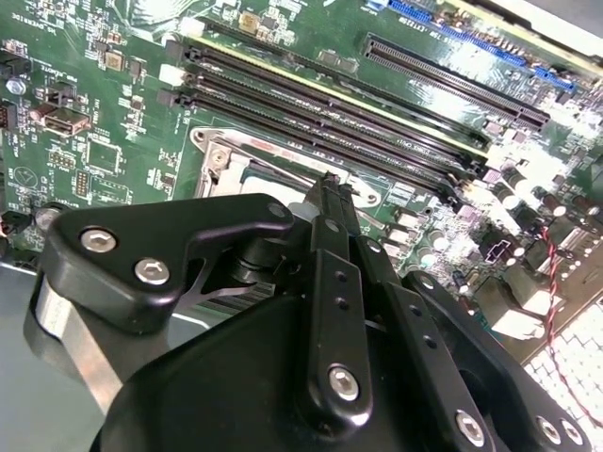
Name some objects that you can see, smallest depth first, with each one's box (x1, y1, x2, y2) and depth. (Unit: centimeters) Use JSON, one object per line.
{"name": "green motherboard", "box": [0, 0, 603, 295], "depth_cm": 17.7}
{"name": "red twisted wire", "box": [542, 228, 603, 428], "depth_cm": 18.1}

